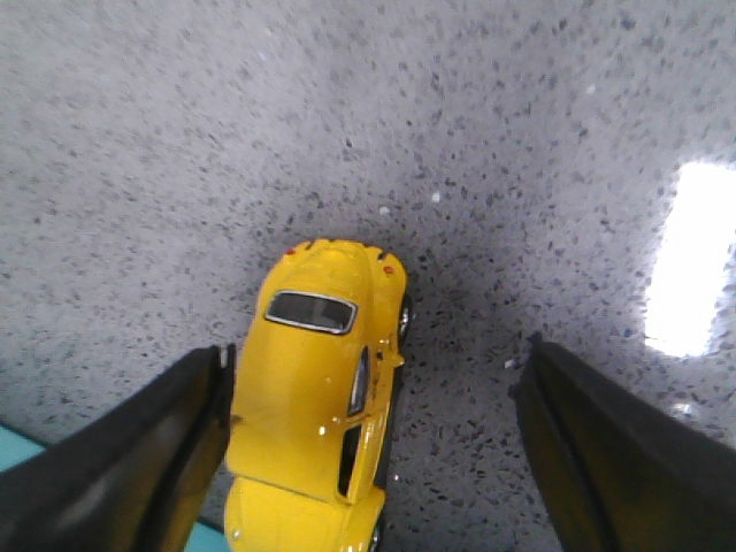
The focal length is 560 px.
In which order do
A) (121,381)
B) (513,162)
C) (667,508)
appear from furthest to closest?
(121,381) → (513,162) → (667,508)

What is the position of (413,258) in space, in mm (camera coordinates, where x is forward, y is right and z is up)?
(182, 14, -2)

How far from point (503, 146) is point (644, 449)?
0.116m

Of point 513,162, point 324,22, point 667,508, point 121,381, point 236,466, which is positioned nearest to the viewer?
point 667,508

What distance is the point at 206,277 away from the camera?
205 mm

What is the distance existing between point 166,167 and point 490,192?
0.394ft

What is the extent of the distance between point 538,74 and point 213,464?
0.456 feet

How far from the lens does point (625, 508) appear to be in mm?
77

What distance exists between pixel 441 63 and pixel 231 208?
88 millimetres

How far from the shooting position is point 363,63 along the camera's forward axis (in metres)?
0.188

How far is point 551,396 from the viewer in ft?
0.323

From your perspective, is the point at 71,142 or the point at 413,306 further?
the point at 71,142

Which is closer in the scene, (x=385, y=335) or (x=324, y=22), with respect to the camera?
(x=385, y=335)

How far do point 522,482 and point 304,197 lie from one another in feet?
0.375

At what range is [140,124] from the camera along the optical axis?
21.6 centimetres

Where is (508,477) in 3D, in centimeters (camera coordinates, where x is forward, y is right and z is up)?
(17.2, 4.2, -6.9)

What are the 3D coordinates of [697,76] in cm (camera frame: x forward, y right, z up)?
(15.8, 9.1, 4.8)

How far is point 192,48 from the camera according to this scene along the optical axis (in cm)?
21.0

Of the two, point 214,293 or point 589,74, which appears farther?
point 214,293

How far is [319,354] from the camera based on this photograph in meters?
0.143

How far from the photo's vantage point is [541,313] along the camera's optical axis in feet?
0.556

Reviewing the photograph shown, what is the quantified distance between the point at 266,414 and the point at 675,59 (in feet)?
0.485

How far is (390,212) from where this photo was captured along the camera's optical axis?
0.605ft
